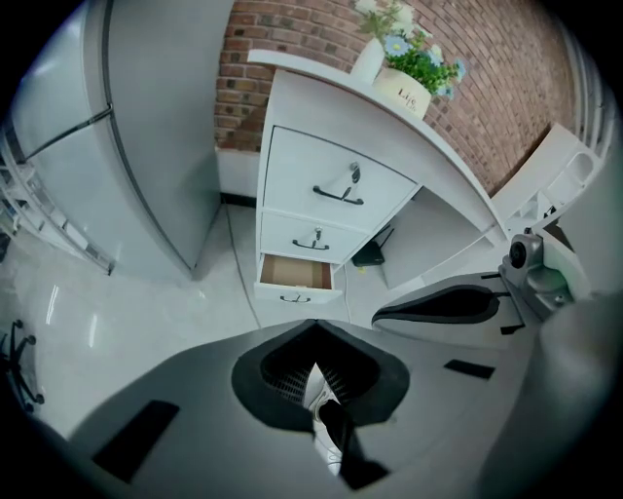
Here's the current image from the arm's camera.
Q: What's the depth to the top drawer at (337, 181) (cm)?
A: 26.2 cm
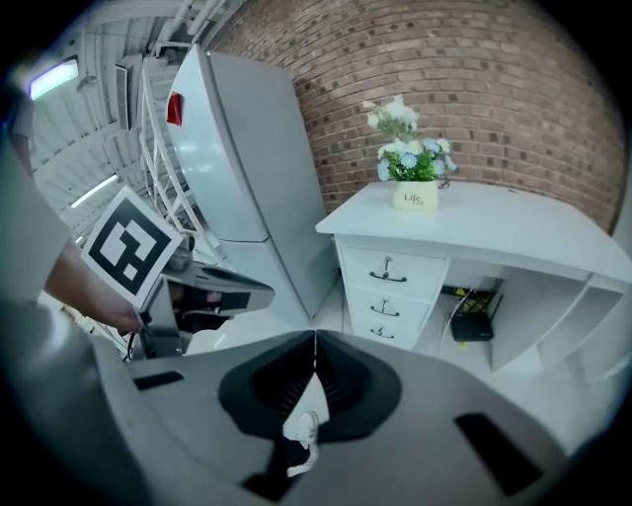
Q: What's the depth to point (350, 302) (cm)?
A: 61.6 cm
